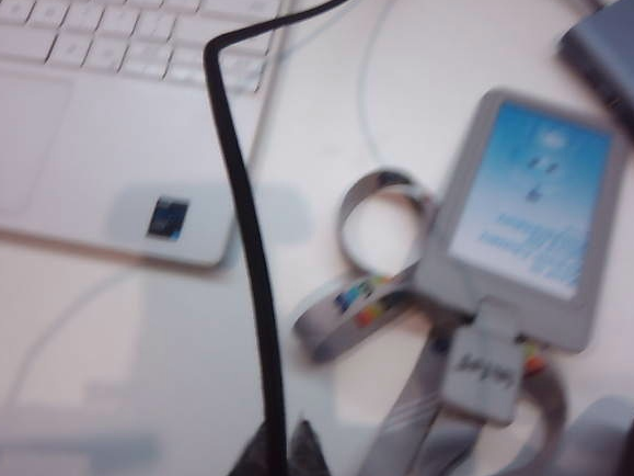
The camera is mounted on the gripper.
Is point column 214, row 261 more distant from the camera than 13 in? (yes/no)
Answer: No
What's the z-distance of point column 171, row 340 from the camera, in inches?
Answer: About 8.3 in from the camera.
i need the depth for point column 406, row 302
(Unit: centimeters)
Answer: 20.2 cm.
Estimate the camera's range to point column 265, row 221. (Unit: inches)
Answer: Maybe 8.8 in.
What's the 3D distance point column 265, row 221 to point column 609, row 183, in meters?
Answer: Roughly 0.148 m.
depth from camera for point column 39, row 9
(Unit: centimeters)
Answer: Maybe 25.9 cm.
